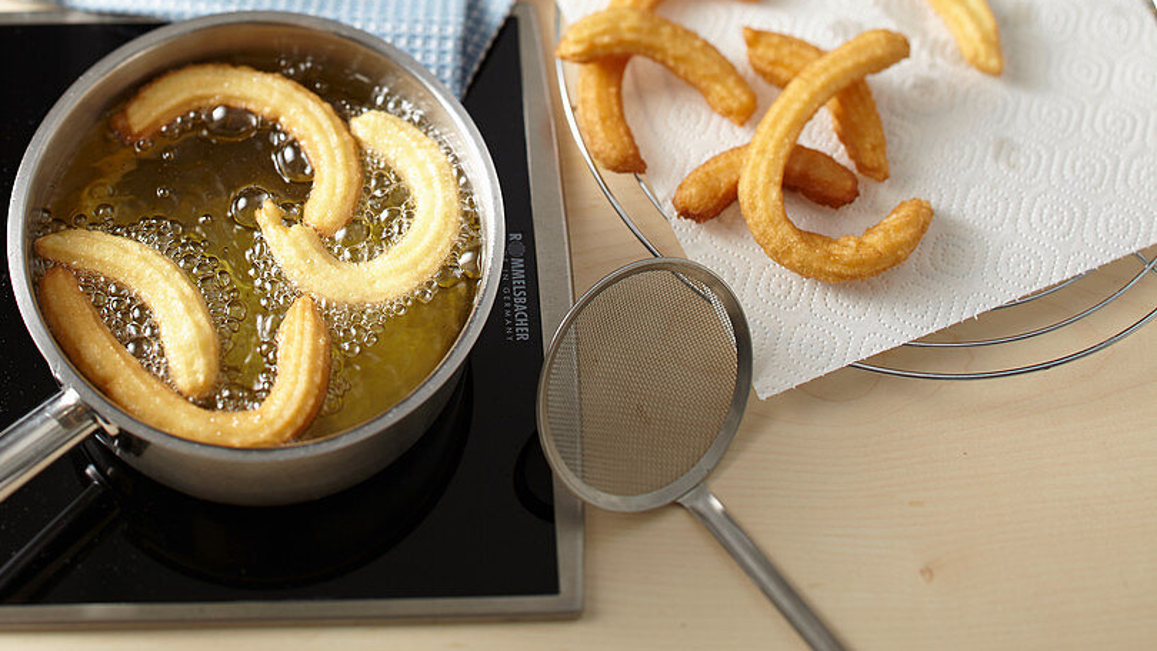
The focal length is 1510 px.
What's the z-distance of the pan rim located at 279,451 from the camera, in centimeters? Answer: 56.3 cm.
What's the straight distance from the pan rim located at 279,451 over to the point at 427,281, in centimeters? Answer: 10.6 cm.
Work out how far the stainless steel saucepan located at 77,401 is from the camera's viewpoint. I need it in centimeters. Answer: 56.9 cm.
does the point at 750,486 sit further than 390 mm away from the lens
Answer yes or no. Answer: Yes.
